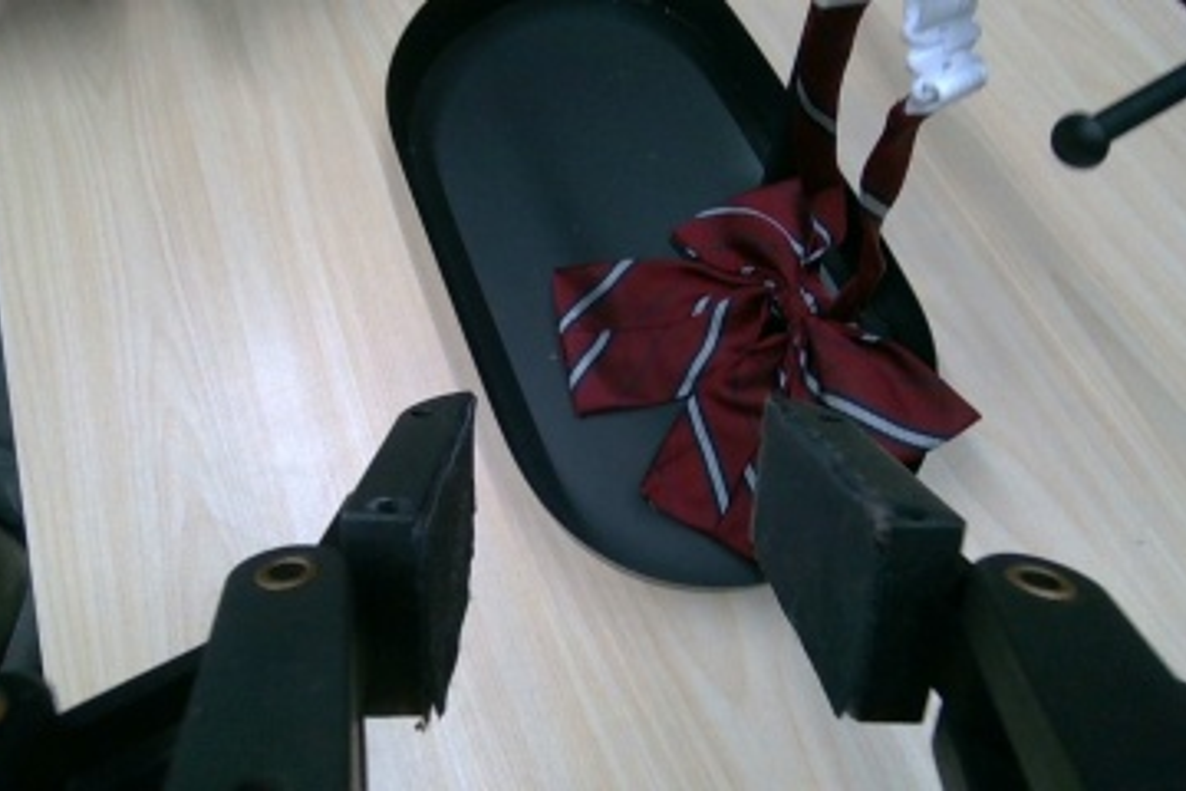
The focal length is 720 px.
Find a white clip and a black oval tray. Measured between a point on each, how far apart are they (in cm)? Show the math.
White clip: at (947, 51), depth ≈ 14.7 cm
Black oval tray: at (574, 149), depth ≈ 32.2 cm
Offset in the image plane ≈ 8.0 cm
Depth offset = 32.2 − 14.7 = 17.5 cm
Total distance = √(offset in the image plane² + depth offset²) = √(8.0² + 17.5²) = 19.2 cm
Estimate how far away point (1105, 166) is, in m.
0.298
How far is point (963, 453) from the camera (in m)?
0.265
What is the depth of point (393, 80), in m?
0.325
